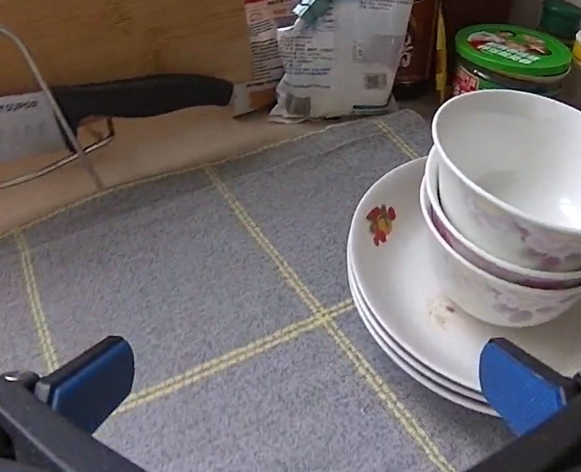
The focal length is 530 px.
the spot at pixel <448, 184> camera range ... 21.7 centimeters
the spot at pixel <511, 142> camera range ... 26.3 centimeters
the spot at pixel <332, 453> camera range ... 23.6 centimeters
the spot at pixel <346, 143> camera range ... 41.6 centimeters
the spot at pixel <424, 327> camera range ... 26.6 centimeters
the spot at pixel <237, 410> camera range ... 25.3 centimeters
